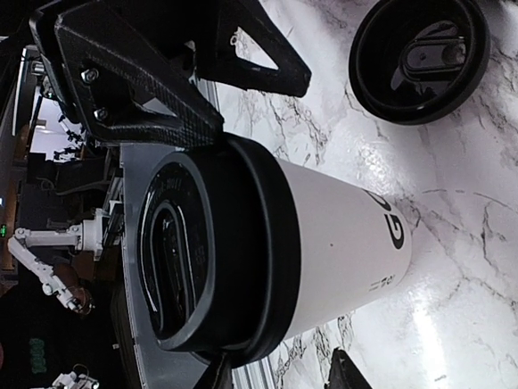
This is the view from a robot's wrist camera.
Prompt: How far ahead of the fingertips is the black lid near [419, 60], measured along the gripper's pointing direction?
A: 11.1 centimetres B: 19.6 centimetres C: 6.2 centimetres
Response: A

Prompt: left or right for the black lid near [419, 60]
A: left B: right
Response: B

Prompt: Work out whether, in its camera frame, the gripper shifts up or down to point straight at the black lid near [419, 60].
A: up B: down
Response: A

